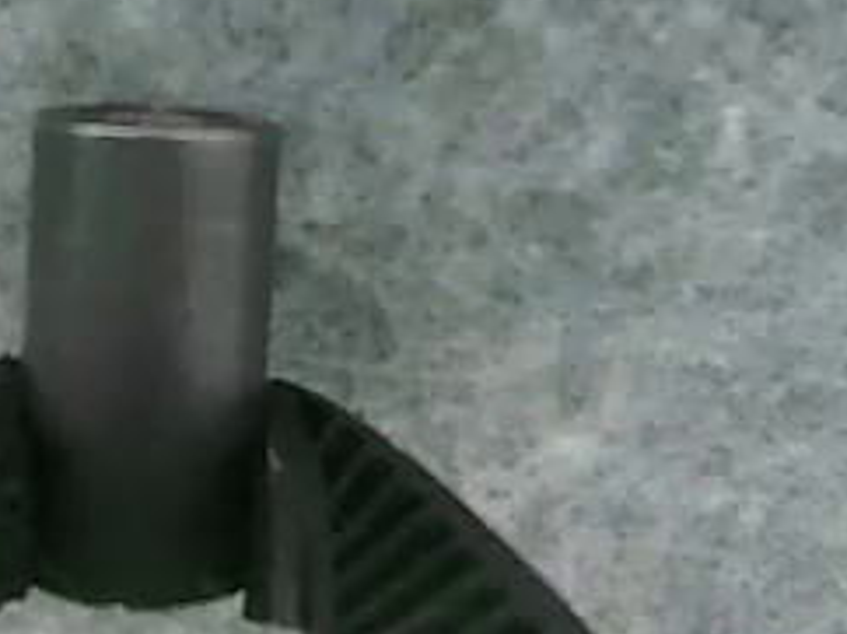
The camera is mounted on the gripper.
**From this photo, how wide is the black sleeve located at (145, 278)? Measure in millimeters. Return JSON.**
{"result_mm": 18}

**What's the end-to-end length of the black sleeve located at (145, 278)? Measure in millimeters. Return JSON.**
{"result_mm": 37}

